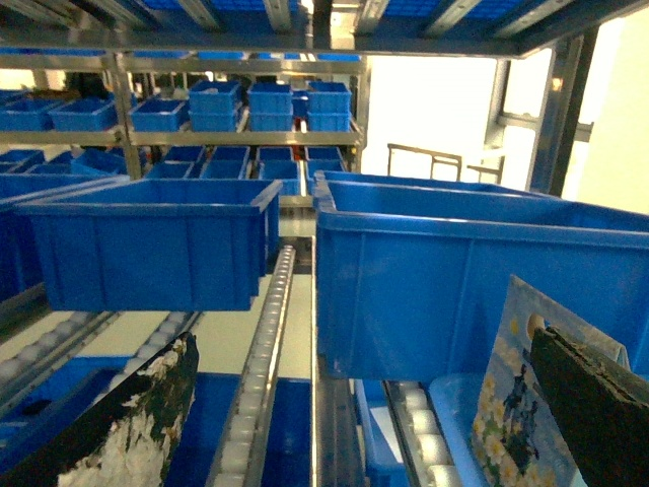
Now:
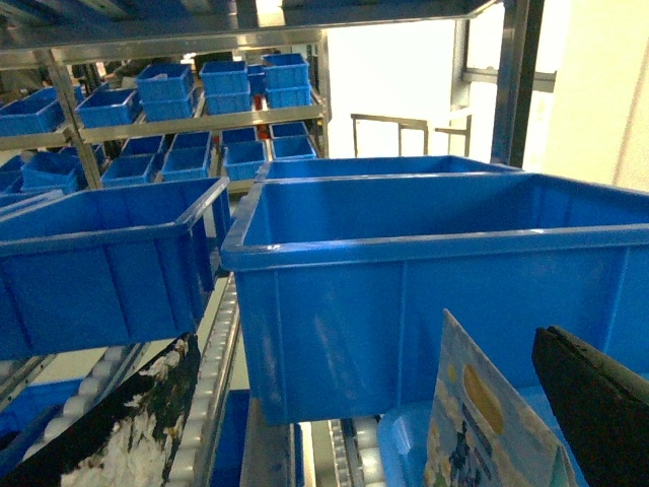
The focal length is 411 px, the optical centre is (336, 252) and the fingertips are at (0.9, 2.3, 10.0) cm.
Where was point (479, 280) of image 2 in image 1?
[533, 266]
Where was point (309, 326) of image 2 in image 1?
[383, 288]
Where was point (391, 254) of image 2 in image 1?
[463, 232]
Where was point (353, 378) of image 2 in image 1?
[412, 346]
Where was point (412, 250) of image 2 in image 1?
[480, 229]
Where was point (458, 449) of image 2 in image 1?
[515, 391]
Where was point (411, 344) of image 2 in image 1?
[466, 318]
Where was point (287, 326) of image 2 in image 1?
[364, 286]
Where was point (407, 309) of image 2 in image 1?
[467, 284]
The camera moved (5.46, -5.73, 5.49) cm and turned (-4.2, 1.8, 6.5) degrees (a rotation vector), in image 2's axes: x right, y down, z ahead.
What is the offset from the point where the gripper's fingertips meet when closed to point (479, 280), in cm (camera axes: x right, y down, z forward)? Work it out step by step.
In image 1: (533, 266)
Lens distortion: small
With the camera's turn undone = (533, 266) rotated by (4.2, -1.8, -6.5) degrees = (516, 215)
Disparity in y = 215 - 280 = -65 px
Pixels from centre = 215 - 252 = -37 px
Depth = (focal length * move down - pixels from centre * move ahead) / disparity = (411 * (-5.73) - (-37) * 5.49) / (-65) = (-2355.03 - (-203.13)) / (-65) = -2151.9 / (-65) = 33.1 cm
Right of the camera = (x - centre x) * depth / focal length = (479 - 336) * 33.1 / 411 = 11.5 cm
Down from the camera = (y - centre y) * depth / focal length = (280 - 252) * 33.1 / 411 = 2.3 cm
From the fingertips = (right, down, depth) - fingertips = (11.5, 2.3, 33.1) - (0.9, 2.3, 10.0) = (10.6, 0.0, 23.1) cm
Is that point where the fingertips would close? no
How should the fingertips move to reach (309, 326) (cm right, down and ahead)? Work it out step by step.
In image 1: (383, 288)
Lens distortion: small
With the camera's turn undone = (383, 288) rotated by (4.2, -1.8, -6.5) degrees = (372, 253)
Disparity in y = 253 - 326 = -73 px
Pixels from centre = 253 - 252 = 1 px
Depth = (focal length * move down - pixels from centre * move ahead) / disparity = (411 * (-5.73) - 1 * 5.49) / (-73) = (-2355.03 - 5.49) / (-73) = -2360.52 / (-73) = 32.3 cm
Right of the camera = (x - centre x) * depth / focal length = (309 - 336) * 32.3 / 411 = -2.1 cm
Down from the camera = (y - centre y) * depth / focal length = (326 - 252) * 32.3 / 411 = 5.8 cm
From the fingertips = (right, down, depth) - fingertips = (-2.1, 5.8, 32.3) - (0.9, 2.3, 10.0) = (-3.0, 3.5, 22.3) cm
Is that point where the fingertips would close? no
